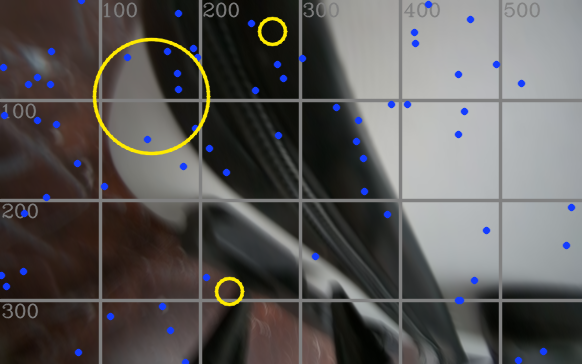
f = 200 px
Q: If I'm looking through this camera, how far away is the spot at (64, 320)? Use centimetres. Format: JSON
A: {"answer_cm": 8.4}
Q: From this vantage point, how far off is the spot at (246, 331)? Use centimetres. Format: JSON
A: {"answer_cm": 8.7}
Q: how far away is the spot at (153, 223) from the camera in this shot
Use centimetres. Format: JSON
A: {"answer_cm": 11.6}
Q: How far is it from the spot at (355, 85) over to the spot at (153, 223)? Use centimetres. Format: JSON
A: {"answer_cm": 12.5}
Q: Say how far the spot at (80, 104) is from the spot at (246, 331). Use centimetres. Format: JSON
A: {"answer_cm": 12.9}
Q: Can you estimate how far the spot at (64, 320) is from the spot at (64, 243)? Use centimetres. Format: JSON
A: {"answer_cm": 2.9}
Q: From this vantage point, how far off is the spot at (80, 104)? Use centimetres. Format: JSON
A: {"answer_cm": 10.1}
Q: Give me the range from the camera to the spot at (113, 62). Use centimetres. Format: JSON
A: {"answer_cm": 11.6}
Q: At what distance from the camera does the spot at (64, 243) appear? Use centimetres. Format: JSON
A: {"answer_cm": 8.8}
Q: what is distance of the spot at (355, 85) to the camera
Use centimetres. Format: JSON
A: {"answer_cm": 4.0}
